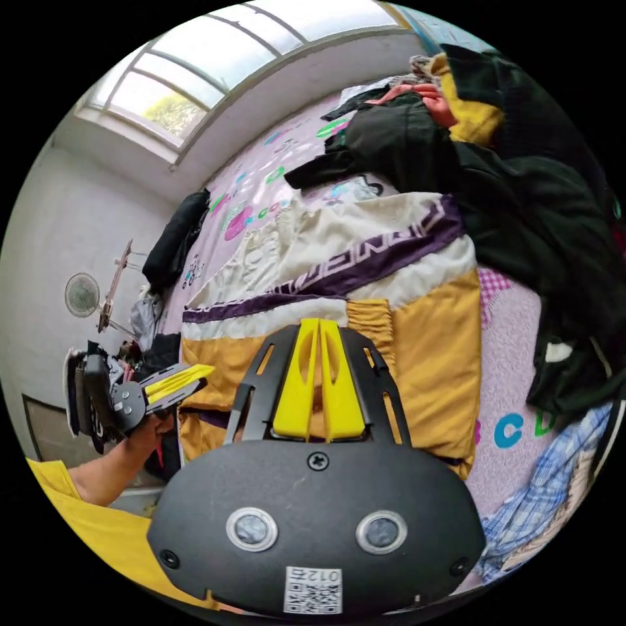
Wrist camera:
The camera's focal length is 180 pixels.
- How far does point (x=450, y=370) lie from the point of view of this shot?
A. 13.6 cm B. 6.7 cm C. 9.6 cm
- A
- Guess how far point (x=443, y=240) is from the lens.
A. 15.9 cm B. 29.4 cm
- A
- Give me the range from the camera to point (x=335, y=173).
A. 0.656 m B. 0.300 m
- B
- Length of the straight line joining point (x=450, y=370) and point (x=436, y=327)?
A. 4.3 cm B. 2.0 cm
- A
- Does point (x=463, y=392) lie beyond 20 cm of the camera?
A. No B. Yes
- A
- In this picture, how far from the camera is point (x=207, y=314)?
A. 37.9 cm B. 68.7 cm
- A
